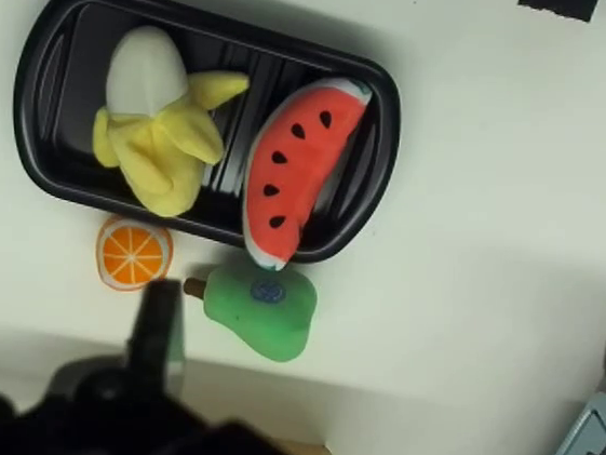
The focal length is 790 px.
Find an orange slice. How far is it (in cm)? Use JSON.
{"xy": [133, 242], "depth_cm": 55.7}
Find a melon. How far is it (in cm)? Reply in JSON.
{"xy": [301, 142], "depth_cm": 51.5}
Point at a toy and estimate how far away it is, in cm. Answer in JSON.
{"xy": [157, 139], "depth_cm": 50.9}
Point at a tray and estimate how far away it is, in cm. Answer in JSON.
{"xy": [94, 10], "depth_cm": 51.9}
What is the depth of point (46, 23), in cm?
50.7
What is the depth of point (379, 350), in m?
0.627
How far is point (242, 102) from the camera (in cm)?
54.3
